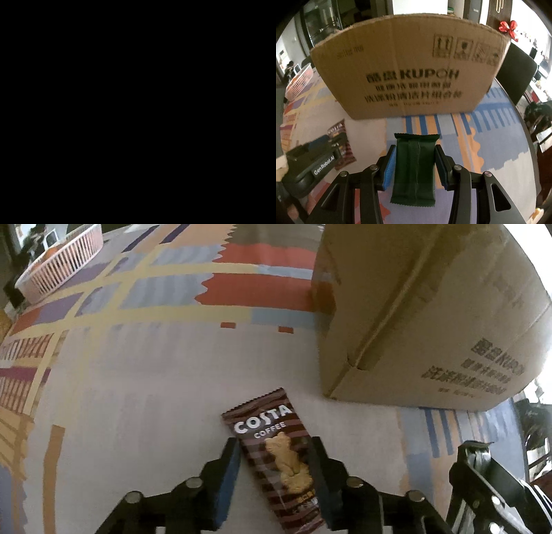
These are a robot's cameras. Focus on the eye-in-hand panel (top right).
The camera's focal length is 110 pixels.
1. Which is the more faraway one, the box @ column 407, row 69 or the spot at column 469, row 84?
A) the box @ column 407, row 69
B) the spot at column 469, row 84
B)
